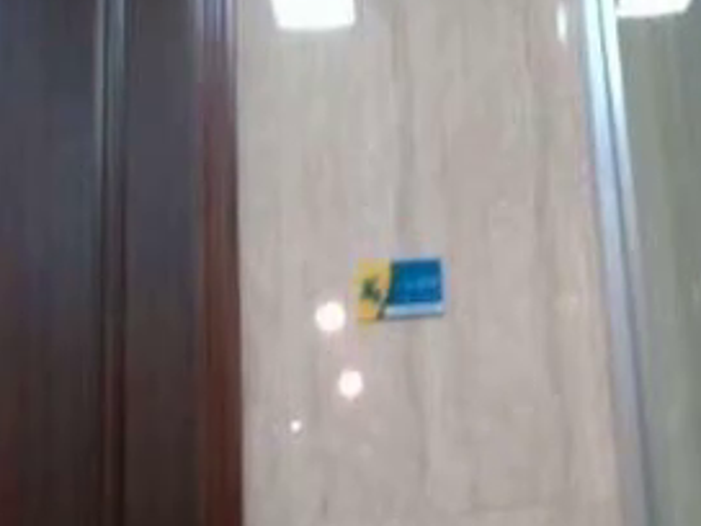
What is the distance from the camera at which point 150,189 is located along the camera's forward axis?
1.219 metres

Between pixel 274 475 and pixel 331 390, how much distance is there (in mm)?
105

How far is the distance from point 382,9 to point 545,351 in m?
0.425

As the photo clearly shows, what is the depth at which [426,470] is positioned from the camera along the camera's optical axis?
40.91 inches

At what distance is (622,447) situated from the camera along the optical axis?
3.341ft

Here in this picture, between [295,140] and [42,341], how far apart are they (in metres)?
0.389

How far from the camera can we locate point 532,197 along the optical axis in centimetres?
111.9

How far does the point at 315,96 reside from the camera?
1.169 metres

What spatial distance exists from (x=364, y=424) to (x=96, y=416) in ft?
1.178

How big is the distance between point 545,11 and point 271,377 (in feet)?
1.767

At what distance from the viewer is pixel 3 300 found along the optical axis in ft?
3.915

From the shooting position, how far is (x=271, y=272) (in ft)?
3.661

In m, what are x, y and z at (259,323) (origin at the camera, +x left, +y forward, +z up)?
(0.113, 1.100, -0.059)

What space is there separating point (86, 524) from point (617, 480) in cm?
68.1

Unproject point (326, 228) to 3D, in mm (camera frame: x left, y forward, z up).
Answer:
(29, 1126, 33)

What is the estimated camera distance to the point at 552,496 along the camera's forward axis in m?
1.020

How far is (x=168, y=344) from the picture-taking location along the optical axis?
1166 mm

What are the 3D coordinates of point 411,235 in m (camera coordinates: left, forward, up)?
(-0.082, 1.116, 0.027)
